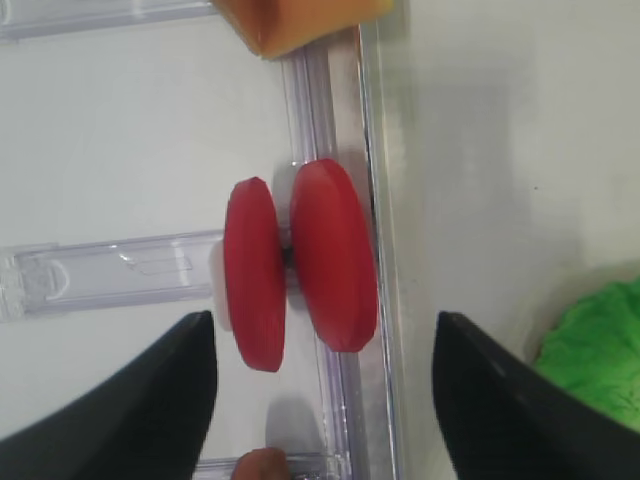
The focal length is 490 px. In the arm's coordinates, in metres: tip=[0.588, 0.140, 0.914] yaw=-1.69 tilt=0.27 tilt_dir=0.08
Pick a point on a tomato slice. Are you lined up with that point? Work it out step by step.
Tomato slice: pixel (254, 267)
Going straight down, the gripper lands at: (330, 280)
Offset right in the picture: about -0.028 m
Offset up in the picture: about 0.004 m
Picture right, in the arm's axes = (cos(yaw), sin(yaw)) = (cos(-1.69), sin(-1.69)) = (-0.119, -0.993)
Picture up, in the arm's axes = (-sin(yaw), cos(yaw)) = (0.993, -0.119)
Move = offset right * picture right + offset up * picture up = -0.028 * (-0.119, -0.993) + 0.004 * (0.993, -0.119) = (0.007, 0.027) m
Target = tip + move = (0.588, 0.140) + (0.007, 0.027) = (0.595, 0.167) m
Distance to move = sqrt(0.007^2 + 0.027^2) = 0.028 m
Lined up (within 0.02 m)? 0.028 >= 0.02, so no
